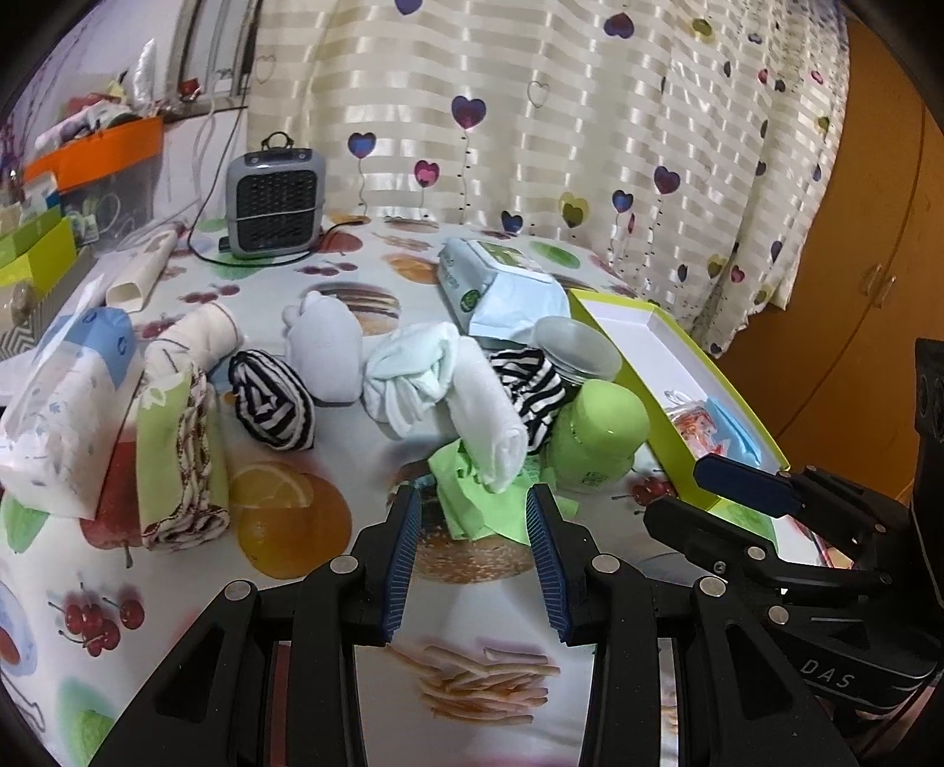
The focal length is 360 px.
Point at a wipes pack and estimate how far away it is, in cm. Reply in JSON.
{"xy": [500, 291], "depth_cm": 28.7}
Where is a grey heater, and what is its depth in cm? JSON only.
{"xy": [273, 187], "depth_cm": 30.1}
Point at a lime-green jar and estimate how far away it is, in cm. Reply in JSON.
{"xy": [597, 435], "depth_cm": 19.5}
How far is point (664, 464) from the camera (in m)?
0.263
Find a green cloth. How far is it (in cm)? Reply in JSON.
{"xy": [477, 512], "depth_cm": 18.4}
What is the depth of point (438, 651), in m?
0.141
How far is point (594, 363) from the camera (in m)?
0.238
